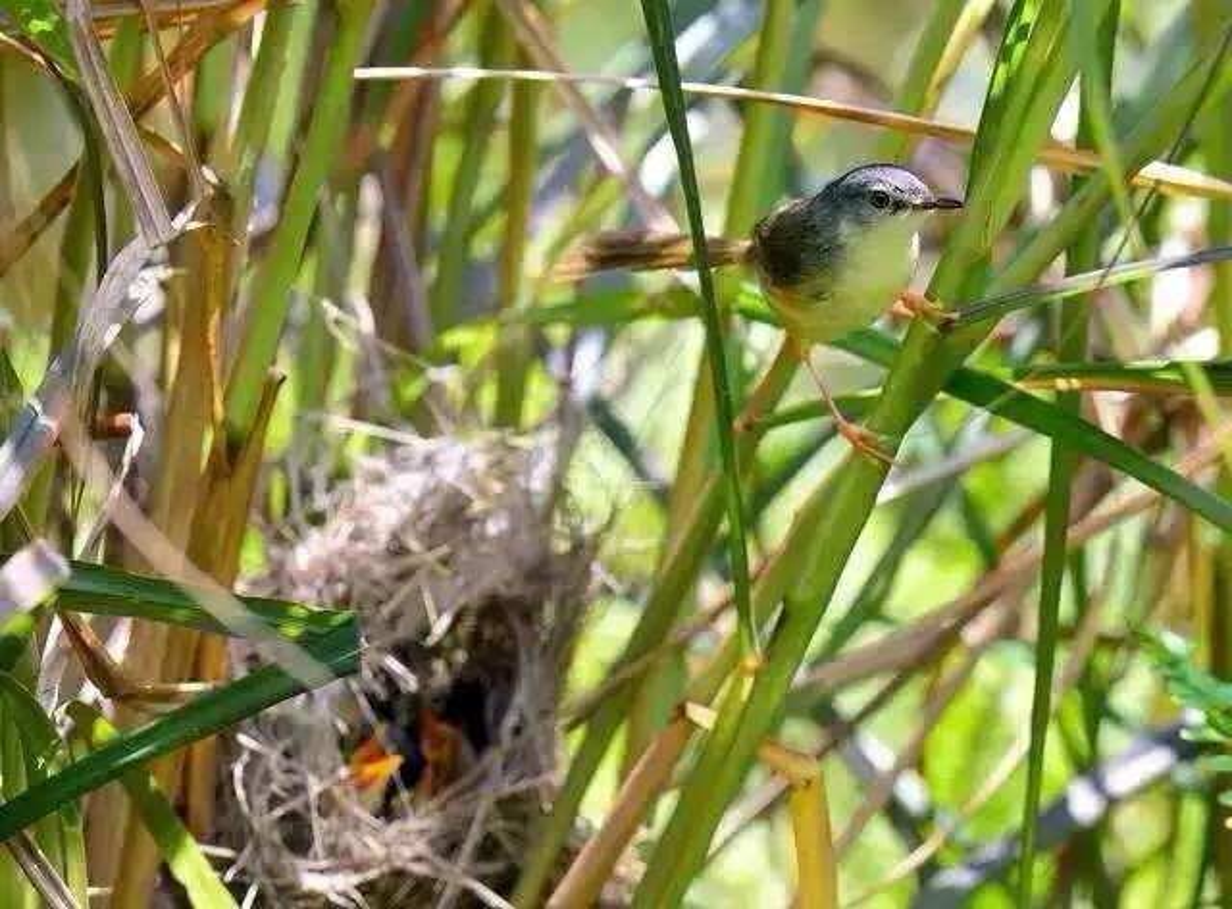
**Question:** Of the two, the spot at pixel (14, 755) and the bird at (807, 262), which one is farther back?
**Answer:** bird at (807, 262)

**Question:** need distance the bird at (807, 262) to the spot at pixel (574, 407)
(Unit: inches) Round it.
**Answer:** 4

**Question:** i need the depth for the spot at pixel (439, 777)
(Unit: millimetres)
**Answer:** 742

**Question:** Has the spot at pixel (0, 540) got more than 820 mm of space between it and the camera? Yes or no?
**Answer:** No

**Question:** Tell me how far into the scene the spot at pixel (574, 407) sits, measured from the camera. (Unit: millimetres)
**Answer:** 743

